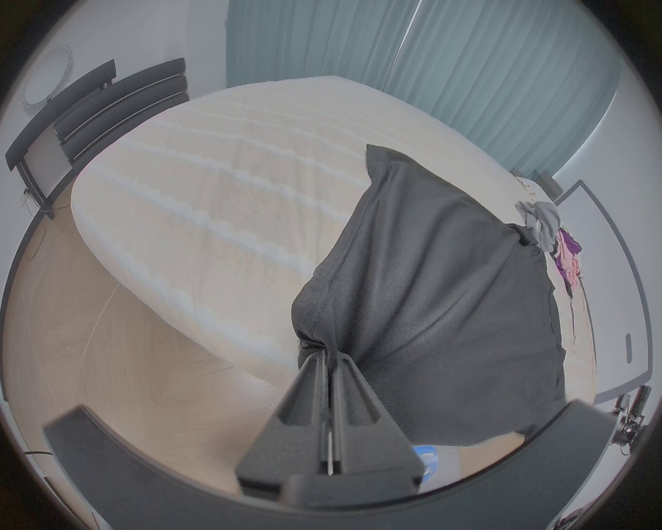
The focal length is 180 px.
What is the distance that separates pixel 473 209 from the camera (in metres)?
0.27

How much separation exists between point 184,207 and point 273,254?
0.12m

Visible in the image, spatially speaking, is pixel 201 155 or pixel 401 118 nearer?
pixel 201 155

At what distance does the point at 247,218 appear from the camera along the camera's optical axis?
16.3 cm

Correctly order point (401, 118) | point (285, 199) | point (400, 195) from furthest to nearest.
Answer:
point (401, 118), point (400, 195), point (285, 199)

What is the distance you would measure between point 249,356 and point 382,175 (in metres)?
0.26

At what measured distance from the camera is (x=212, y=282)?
13.0 centimetres

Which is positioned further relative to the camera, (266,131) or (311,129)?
(311,129)

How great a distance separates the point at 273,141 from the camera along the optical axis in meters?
0.24

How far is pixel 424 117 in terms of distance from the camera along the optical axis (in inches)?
27.76

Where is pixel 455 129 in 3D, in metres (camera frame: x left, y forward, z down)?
(-1.025, 1.054, -1.113)

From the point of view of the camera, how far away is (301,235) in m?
0.17

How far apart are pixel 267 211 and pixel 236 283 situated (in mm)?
80

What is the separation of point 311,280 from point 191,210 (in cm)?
14.5

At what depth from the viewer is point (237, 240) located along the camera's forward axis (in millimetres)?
150

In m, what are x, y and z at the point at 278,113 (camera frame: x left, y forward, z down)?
(0.109, 0.298, -0.318)

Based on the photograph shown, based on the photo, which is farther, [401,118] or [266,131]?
[401,118]

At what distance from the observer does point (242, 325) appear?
124 mm

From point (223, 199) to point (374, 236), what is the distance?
0.16m

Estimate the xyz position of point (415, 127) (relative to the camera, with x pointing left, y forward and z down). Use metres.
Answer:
(-0.294, 0.484, -0.470)

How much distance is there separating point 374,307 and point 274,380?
9.9 cm

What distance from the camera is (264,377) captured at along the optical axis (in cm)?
12.1

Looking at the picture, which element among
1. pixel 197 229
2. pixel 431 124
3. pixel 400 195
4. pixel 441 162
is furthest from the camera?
pixel 431 124
